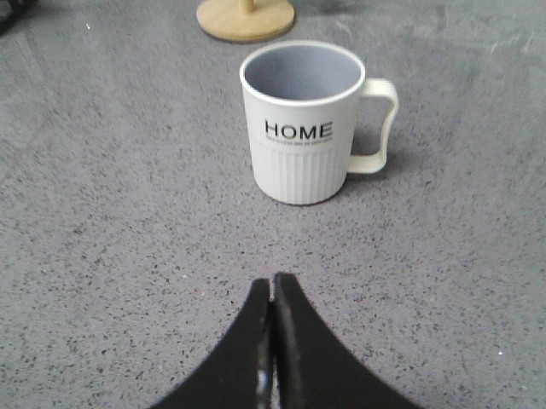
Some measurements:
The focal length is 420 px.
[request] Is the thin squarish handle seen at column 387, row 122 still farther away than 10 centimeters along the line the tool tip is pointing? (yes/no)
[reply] Yes.
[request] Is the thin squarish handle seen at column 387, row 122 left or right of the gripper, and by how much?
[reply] Right: 7.8 centimeters.
